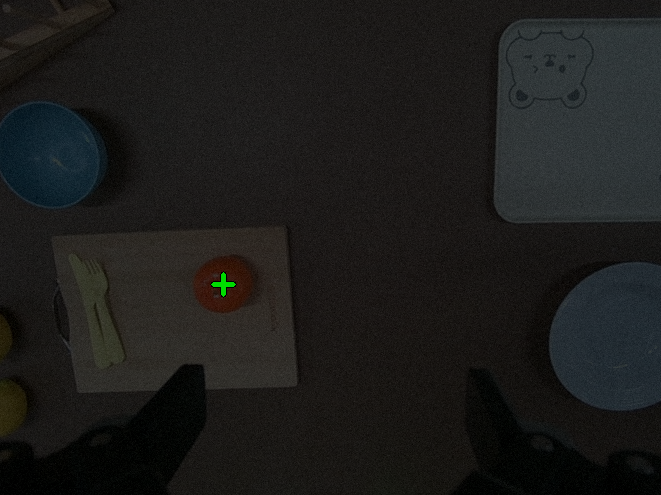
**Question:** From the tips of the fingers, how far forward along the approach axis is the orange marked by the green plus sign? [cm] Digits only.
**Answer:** 39.9

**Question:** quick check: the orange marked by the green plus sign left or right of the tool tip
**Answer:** left

